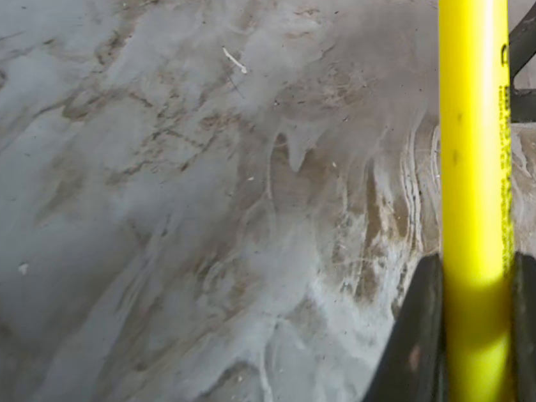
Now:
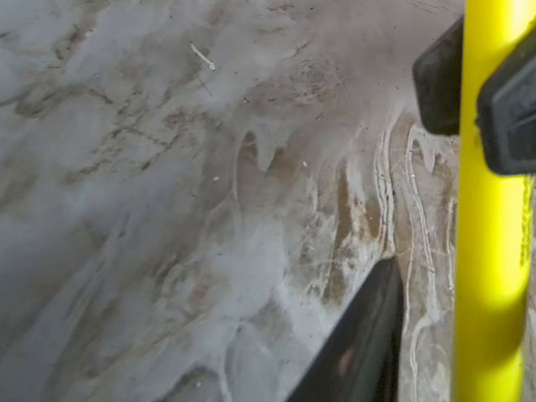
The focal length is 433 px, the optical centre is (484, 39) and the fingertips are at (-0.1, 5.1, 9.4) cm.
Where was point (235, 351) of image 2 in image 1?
[273, 346]
